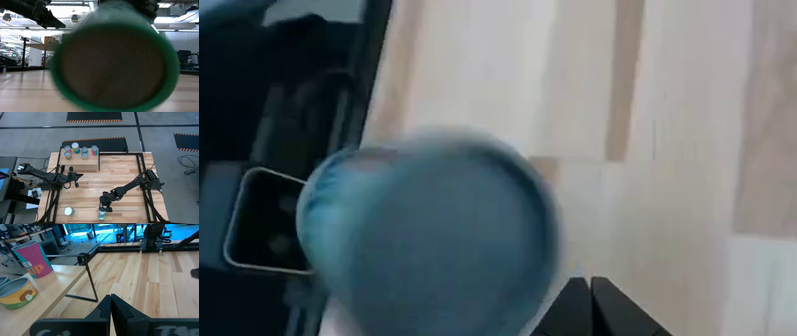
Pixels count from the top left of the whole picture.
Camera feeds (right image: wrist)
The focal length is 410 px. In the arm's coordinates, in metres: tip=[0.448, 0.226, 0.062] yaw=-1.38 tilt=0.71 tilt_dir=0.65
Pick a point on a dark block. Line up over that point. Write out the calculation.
Dark block: at (255, 220)
Going straight down, the gripper lands at: (622, 310)
Error right in the picture ≈ -0.142 m
Error up in the picture ≈ 0.038 m
Picture right, in the arm's axes = (cos(yaw), sin(yaw)) = (cos(-1.38), sin(-1.38)) = (0.190, -0.982)
Picture up, in the arm's axes = (-sin(yaw), cos(yaw)) = (0.982, 0.190)
Move = error right * picture right + error up * picture up = -0.142 * (0.190, -0.982) + 0.038 * (0.982, 0.190) = (0.010, 0.147) m
Target = tip + move = (0.448, 0.226) + (0.010, 0.147) = (0.458, 0.373) m
Distance to move = sqrt(0.010^2 + 0.147^2) = 0.147 m
Already lined up (within 0.02 m)? 0.147 >= 0.02, so no
